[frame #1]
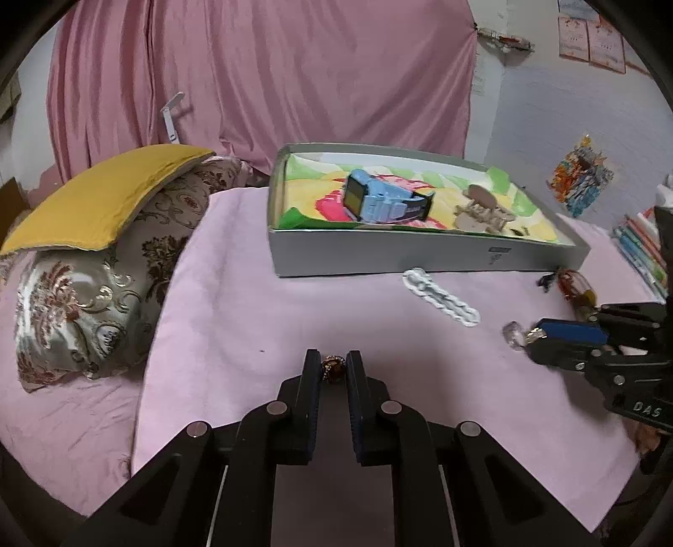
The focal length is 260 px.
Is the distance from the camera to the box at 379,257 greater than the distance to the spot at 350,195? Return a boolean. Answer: False
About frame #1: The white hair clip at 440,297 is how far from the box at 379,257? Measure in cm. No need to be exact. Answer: 5 cm.
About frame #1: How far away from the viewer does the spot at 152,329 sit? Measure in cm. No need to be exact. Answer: 40 cm.
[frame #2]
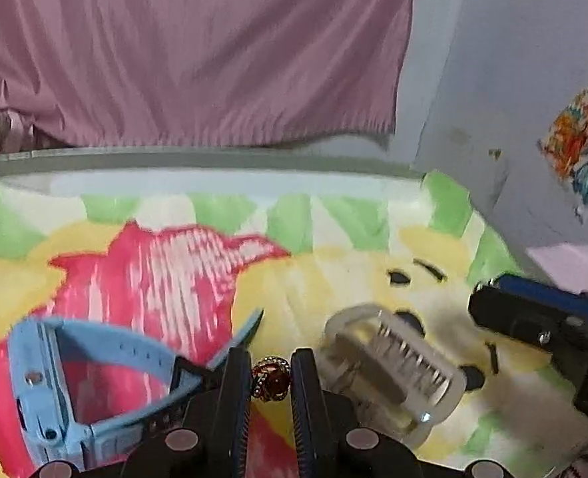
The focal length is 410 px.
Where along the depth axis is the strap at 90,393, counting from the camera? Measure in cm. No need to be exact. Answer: 14 cm.
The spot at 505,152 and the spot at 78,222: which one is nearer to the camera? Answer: The spot at 78,222.
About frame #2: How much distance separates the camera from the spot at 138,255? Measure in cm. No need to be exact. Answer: 21 cm.
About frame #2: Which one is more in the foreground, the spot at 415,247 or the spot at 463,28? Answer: The spot at 415,247.
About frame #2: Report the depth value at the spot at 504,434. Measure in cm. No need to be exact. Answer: 16 cm.
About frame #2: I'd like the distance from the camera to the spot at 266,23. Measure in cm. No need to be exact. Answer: 109 cm.
